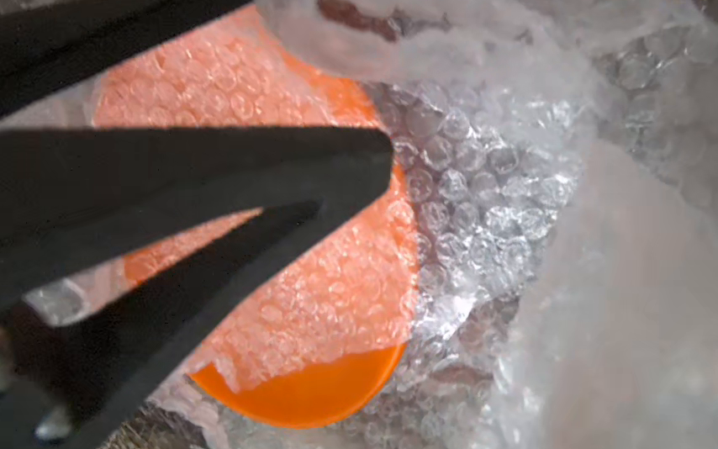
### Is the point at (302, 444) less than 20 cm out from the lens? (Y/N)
N

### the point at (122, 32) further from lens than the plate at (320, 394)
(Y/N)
N

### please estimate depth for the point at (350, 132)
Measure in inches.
Around 4.2 in.

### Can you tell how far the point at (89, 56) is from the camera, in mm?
That's 148 mm.

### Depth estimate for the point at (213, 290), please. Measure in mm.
Roughly 112 mm.

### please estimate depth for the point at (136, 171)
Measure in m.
0.085 m from the camera.

